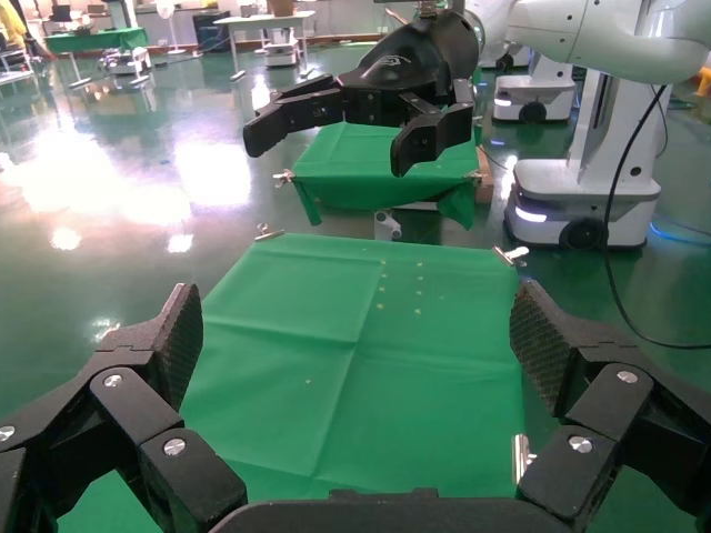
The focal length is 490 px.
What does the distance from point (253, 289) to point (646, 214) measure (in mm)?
2167

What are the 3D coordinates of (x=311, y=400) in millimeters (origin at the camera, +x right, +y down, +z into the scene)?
(-72, 219, 784)

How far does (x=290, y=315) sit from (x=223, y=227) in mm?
2098

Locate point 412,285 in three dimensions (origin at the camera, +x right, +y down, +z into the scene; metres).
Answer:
(0.123, 0.043, 1.069)

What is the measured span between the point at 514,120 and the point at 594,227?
2242mm

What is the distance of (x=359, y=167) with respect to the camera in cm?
174.5

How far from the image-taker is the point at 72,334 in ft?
6.935

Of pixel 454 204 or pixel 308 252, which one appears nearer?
pixel 308 252

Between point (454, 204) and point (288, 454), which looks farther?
point (454, 204)

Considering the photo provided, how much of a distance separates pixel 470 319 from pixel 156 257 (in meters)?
2.170

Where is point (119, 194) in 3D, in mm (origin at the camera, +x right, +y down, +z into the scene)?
(-1655, -503, 3284)

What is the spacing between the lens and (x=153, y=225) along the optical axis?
2.938 meters

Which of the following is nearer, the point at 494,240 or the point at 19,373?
the point at 19,373

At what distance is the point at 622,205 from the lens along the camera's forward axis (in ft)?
7.945

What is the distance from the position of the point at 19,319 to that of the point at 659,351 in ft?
9.064

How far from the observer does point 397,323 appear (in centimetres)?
95.4

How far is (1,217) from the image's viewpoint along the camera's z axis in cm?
299.5

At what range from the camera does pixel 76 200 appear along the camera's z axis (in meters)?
3.210

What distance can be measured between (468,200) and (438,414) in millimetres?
1105

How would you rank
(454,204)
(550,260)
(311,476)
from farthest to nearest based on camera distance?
(550,260)
(454,204)
(311,476)

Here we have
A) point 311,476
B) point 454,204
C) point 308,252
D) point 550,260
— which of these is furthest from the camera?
point 550,260

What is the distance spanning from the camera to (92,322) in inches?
86.00

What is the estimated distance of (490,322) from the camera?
0.954m
